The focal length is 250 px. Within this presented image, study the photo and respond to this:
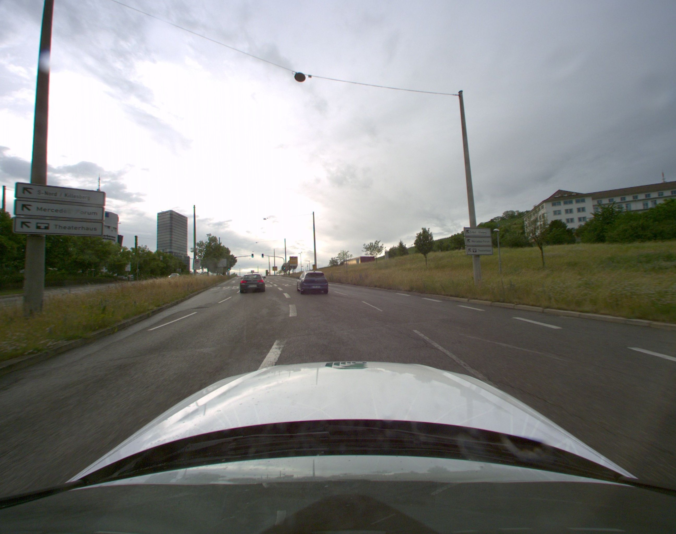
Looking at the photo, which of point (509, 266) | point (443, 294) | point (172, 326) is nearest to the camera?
point (172, 326)

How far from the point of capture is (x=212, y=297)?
15.9 m

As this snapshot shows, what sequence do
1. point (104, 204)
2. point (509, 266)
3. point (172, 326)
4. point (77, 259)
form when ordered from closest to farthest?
point (172, 326), point (104, 204), point (509, 266), point (77, 259)

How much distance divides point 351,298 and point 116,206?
10.00m

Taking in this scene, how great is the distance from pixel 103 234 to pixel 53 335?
160 inches

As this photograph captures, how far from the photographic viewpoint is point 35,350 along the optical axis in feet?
15.9

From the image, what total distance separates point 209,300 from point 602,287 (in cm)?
1767

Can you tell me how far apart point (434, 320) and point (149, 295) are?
1266 centimetres

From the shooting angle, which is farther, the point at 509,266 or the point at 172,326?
the point at 509,266

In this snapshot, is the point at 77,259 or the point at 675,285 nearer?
the point at 675,285

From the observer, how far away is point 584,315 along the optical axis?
7.74m

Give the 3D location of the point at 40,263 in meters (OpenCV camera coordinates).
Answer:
(-43.45, -0.30, 36.41)

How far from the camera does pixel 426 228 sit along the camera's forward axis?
110 feet

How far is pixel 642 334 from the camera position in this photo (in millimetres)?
5607

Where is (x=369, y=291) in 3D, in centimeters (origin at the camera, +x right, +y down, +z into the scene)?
(187, 178, 1747)

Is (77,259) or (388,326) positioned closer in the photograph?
(388,326)

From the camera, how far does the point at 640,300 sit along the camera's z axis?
24.1 feet

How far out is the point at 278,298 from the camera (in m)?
13.9

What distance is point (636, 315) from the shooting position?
698 centimetres

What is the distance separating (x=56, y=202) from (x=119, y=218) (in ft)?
5.11

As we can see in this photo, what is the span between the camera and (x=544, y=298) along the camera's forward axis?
9364 millimetres

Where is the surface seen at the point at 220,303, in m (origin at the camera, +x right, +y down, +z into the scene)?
(-6.14, 1.89, 12.73)

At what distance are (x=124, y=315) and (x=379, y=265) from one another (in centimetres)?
4259
